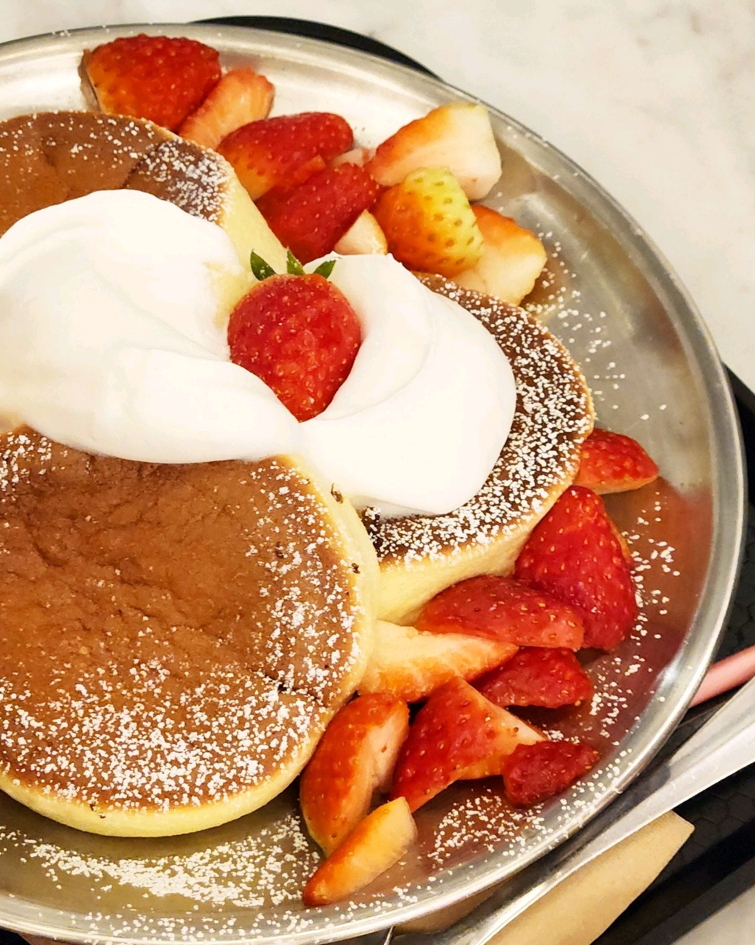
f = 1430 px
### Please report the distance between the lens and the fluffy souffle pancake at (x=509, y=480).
35.1 cm

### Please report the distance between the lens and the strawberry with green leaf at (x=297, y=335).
33.8 cm

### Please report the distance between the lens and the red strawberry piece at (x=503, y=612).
33.3 cm

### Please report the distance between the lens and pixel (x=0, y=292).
34.1 cm

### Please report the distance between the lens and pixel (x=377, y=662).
33.1 cm

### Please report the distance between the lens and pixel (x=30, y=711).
31.3 cm

